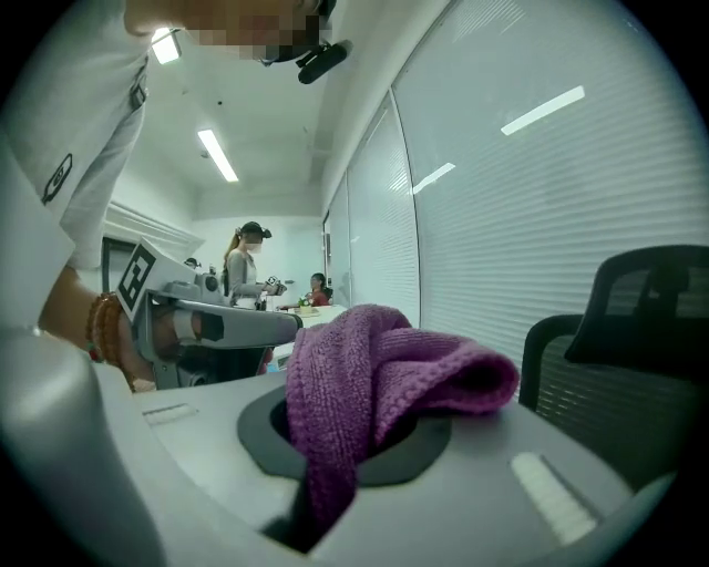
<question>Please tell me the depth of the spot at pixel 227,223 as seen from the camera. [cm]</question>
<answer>349.4cm.</answer>
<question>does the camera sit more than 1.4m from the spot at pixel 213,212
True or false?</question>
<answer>True.</answer>
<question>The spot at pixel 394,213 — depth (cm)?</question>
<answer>101.2cm.</answer>
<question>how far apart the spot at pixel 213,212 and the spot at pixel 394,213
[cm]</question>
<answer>467.5cm.</answer>
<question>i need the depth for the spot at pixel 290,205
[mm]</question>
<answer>3869mm.</answer>
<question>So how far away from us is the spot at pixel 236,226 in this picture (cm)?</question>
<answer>355.8cm.</answer>
